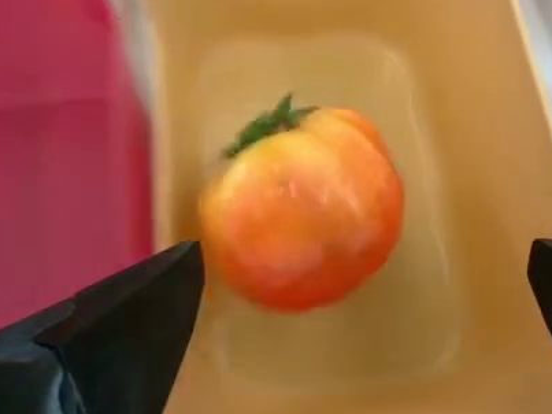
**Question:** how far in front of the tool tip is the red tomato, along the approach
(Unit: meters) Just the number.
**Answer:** 0.033

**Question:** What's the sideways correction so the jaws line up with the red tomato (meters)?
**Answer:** left 0.018

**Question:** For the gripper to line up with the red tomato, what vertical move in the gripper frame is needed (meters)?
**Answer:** up 0.001

